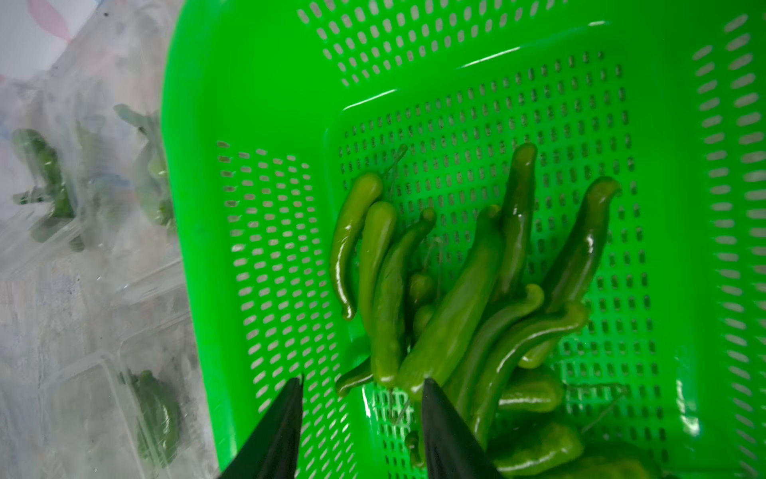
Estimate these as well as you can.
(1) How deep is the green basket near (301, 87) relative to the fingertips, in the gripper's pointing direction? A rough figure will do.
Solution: 0.12 m.
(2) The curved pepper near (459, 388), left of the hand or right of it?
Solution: Right.
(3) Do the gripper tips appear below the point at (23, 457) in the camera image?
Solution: No.
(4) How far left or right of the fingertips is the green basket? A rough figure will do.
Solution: 0.04 m left.
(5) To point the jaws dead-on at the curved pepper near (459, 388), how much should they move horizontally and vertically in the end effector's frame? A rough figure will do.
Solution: 0.04 m right / 0.03 m down.
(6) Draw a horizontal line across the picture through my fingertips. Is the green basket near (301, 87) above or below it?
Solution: Above.
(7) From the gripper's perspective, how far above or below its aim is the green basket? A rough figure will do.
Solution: 0.09 m up.
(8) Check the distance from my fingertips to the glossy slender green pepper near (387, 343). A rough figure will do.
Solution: 0.05 m.
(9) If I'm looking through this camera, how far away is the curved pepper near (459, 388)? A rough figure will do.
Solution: 0.13 m.
